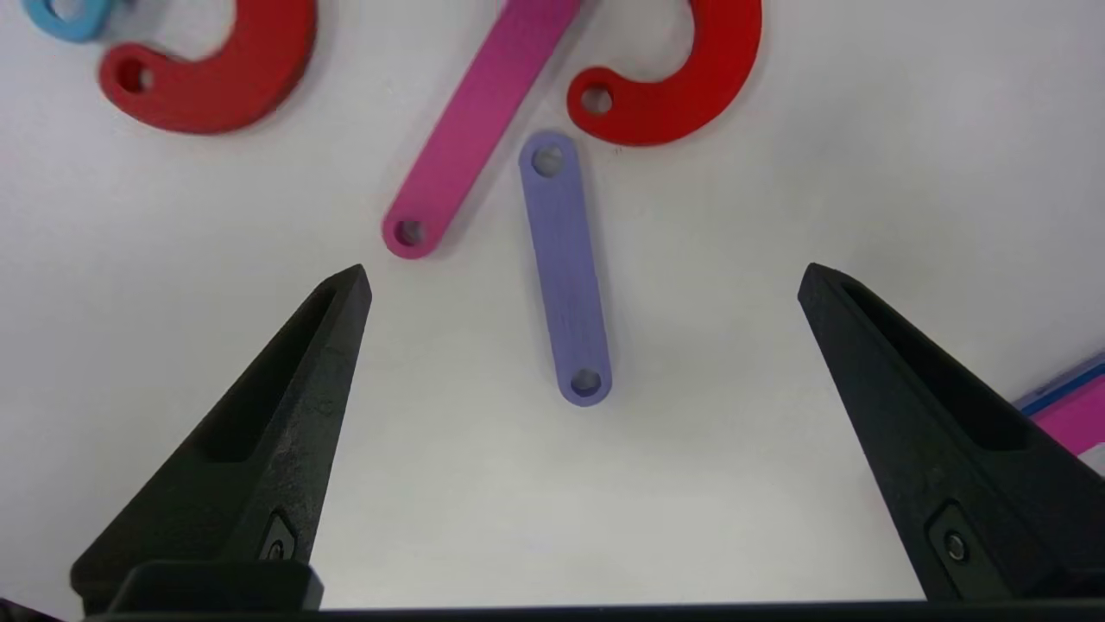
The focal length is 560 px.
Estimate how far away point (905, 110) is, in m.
0.178
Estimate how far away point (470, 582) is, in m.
0.200
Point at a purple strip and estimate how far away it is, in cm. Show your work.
Location: (565, 267)
Opposite edges: (544, 131), (587, 406)
Size in pixels = sqrt((587 - 544)**2 + (406 - 131)**2) = 278 px
True size ~ 8.9 cm
Depth = focal length * true size / size in pixels = 560 * 8.9 / 278 = 17.9 cm
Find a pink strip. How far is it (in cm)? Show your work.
Location: (484, 121)
Opposite edges: (448, 103), (502, 136)
Size in pixels = sqrt((502 - 448)**2 + (136 - 103)**2) = 63 px
True size ~ 1.9 cm
Depth = focal length * true size / size in pixels = 560 * 1.9 / 63 = 16.9 cm
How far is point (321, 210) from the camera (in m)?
0.175
